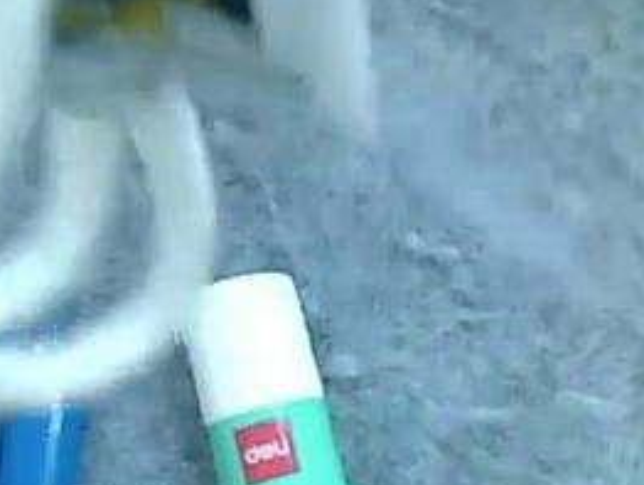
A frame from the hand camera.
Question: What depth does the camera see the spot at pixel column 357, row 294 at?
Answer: 19.6 centimeters.

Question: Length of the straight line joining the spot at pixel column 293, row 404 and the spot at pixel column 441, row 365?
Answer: 2.7 centimeters.

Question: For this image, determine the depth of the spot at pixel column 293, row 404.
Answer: 18.4 centimeters.

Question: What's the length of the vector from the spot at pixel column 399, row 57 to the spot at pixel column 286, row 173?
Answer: 3.0 centimeters.

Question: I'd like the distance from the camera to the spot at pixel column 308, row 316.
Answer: 19.6 centimeters.

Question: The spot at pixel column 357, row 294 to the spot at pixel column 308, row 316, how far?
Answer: 0.9 centimeters.

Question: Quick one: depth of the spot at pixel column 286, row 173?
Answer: 20.4 centimeters.

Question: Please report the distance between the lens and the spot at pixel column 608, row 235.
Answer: 19.3 centimeters.

